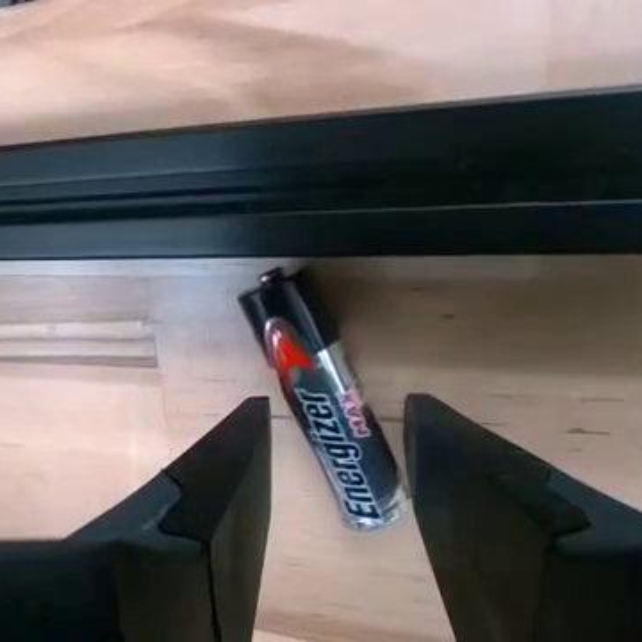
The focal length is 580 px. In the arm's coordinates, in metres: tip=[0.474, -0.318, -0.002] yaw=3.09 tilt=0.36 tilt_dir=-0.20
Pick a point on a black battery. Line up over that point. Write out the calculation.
Black battery: at (325, 428)
Going straight down, the gripper lands at: (349, 422)
Gap right in the picture ≈ 0.000 m
Gap up in the picture ≈ 0.006 m
Picture right, in the arm's axes = (cos(yaw), sin(yaw)) = (cos(3.09), sin(3.09)) = (-0.999, 0.052)
Picture up, in the arm's axes = (-sin(yaw), cos(yaw)) = (-0.052, -0.999)
Move = gap right × picture right + gap up × picture up = 0.000 × (-0.999, 0.052) + 0.006 × (-0.052, -0.999) = (0.000, -0.006) m
New position = tip + move = (0.474, -0.318) + (0.000, -0.006) = (0.474, -0.324) m
Length of the move = √(0.000² + (-0.006)²) = 0.006 m
Lined up already (within 0.02 m)? 0.006 < 0.02, so yes
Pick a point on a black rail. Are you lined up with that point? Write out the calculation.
Black rail: at (282, 188)
Going straight down, the gripper lands at: (349, 422)
Gap right in the picture ≈ -0.007 m
Gap up in the picture ≈ 0.044 m
Picture right, in the arm's axes = (cos(yaw), sin(yaw)) = (cos(3.09), sin(3.09)) = (-0.999, 0.052)
Picture up, in the arm's axes = (-sin(yaw), cos(yaw)) = (-0.052, -0.999)
Move = gap right × picture right + gap up × picture up = -0.007 × (-0.999, 0.052) + 0.044 × (-0.052, -0.999) = (0.005, -0.044) m
New position = tip + move = (0.474, -0.318) + (0.005, -0.044) = (0.479, -0.362) m
Length of the move = √(0.005² + (-0.044)²) = 0.044 m
Lined up (within 0.02 m)? 0.044 ≥ 0.02, so no
